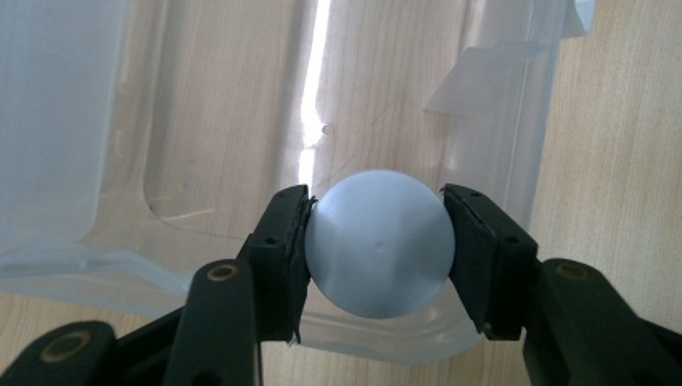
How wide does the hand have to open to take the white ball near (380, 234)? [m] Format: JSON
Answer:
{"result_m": 0.04}
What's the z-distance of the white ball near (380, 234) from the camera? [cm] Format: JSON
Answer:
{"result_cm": 9}
